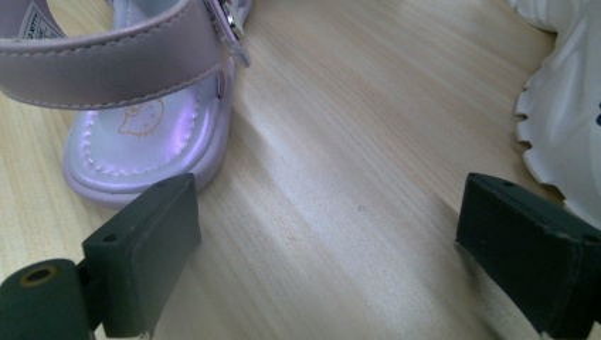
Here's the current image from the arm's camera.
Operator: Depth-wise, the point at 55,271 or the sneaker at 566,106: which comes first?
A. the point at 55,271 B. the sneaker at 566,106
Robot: A. the point at 55,271
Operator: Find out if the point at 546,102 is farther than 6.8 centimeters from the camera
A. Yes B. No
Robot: A. Yes
